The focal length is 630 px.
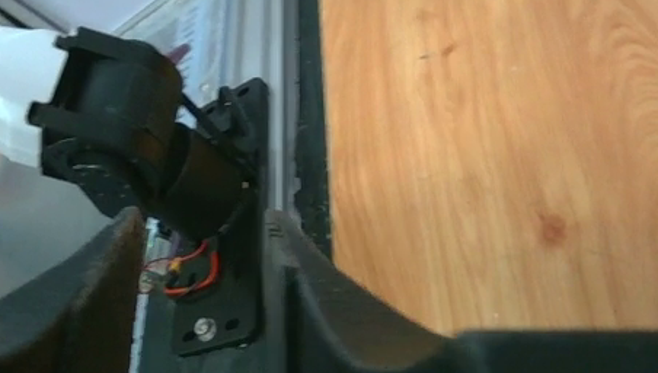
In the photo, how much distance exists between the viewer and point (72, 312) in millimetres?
81

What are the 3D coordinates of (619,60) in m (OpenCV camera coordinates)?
(0.133, -0.059, 0.312)

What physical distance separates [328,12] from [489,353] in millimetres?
452

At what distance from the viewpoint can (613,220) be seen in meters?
0.282

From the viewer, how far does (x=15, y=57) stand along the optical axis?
30.5cm

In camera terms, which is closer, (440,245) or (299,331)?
(299,331)

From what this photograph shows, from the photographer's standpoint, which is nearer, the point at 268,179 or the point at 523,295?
the point at 523,295

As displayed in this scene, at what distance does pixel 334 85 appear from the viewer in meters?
0.424

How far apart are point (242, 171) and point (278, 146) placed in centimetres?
3.7

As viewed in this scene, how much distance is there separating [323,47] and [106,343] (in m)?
0.373

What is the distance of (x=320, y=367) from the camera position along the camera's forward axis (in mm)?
66

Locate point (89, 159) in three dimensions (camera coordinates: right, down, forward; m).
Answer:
(-0.124, -0.014, 0.310)

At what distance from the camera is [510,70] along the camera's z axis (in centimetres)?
34.6

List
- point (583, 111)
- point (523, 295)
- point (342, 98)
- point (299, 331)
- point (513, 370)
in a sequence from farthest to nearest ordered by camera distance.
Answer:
point (342, 98) > point (583, 111) > point (523, 295) > point (299, 331) > point (513, 370)

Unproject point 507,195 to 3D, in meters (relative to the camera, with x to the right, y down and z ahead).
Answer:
(0.083, 0.004, 0.315)

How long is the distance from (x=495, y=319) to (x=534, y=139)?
9.0cm

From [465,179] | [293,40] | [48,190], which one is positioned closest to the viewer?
[465,179]

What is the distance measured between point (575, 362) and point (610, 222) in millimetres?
266

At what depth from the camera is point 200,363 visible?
378 mm

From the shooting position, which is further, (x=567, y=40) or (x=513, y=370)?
(x=567, y=40)

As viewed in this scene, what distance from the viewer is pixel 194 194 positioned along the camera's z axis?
0.371 metres

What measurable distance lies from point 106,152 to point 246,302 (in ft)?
0.407

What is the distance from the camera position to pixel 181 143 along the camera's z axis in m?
0.366
